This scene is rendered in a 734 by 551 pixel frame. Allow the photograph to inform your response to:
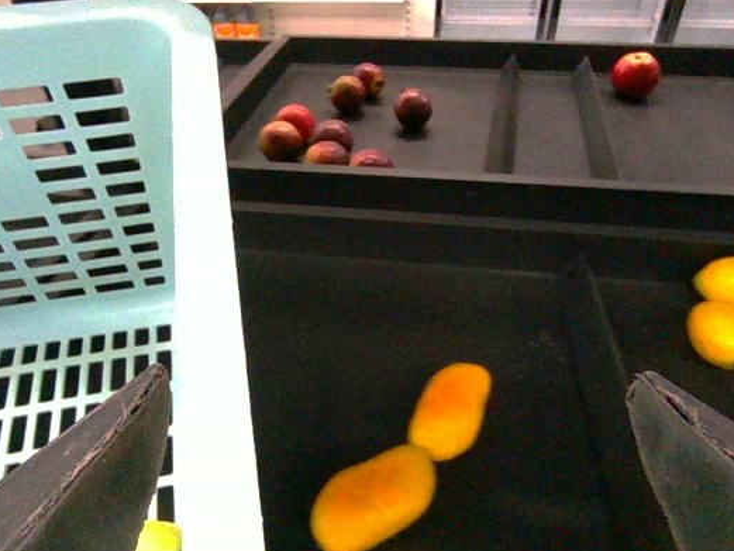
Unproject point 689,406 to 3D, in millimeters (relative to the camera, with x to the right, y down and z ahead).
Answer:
(51, 21, 89)

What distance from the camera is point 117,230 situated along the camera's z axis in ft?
1.010

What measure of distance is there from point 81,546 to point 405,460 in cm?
45.5

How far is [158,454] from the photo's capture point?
3.85 inches

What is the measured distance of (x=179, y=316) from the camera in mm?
151

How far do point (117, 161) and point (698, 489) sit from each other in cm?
28.1

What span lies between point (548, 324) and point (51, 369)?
1.784 ft

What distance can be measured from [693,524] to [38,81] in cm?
28.0

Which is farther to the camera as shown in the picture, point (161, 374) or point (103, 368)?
point (103, 368)

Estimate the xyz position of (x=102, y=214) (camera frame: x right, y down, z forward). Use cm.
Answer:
(-14.7, -3.4, 30.7)

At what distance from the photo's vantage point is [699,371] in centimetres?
61.8

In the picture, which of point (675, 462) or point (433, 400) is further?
point (433, 400)

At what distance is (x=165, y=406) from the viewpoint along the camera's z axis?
101 mm

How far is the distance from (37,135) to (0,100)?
20mm

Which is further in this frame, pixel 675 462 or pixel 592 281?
pixel 592 281

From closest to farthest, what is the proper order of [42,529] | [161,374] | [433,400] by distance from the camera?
[42,529]
[161,374]
[433,400]

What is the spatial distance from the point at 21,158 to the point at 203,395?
8.07 inches

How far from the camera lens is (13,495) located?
6.8 centimetres

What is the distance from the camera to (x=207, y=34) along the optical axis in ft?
0.765

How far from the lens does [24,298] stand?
1.131 feet

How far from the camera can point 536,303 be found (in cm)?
72.4

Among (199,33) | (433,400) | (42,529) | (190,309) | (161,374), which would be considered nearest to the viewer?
(42,529)

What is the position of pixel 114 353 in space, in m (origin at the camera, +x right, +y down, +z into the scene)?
(-0.158, 0.049, 0.348)
